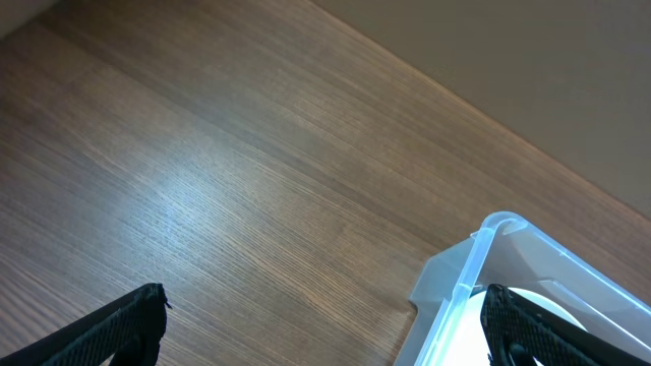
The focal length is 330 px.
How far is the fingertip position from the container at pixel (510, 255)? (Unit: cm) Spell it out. thirty centimetres
